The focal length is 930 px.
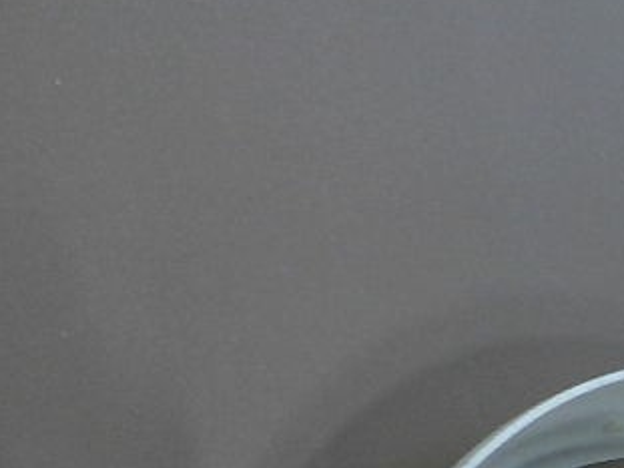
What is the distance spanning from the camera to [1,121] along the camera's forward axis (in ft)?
0.64

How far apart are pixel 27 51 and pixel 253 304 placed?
2.87 inches

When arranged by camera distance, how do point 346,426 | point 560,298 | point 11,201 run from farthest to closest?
1. point 560,298
2. point 346,426
3. point 11,201

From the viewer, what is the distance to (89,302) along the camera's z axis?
195mm

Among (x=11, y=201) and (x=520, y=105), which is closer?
(x=11, y=201)

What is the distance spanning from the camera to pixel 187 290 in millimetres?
205

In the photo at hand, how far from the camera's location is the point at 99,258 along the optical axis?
19.8 centimetres

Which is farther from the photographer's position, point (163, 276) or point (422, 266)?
point (422, 266)

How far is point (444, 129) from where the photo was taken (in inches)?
9.38

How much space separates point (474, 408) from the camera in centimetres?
22.9

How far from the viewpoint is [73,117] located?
201mm

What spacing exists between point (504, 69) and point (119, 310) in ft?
0.39

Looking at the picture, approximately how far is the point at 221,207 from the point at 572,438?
0.328 ft

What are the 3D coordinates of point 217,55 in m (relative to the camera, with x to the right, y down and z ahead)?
(-0.022, -0.041, 0.217)

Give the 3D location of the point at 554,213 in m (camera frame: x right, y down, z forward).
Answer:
(0.064, -0.005, 0.248)

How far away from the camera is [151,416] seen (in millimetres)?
196

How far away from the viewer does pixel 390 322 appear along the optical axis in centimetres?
22.3

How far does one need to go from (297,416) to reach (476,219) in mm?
69

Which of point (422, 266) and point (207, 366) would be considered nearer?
point (207, 366)

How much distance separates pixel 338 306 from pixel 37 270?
0.07 meters

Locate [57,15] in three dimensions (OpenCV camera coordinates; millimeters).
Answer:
(-55, -47, 204)

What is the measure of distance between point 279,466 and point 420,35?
0.11 metres

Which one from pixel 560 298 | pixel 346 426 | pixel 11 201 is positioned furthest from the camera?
pixel 560 298
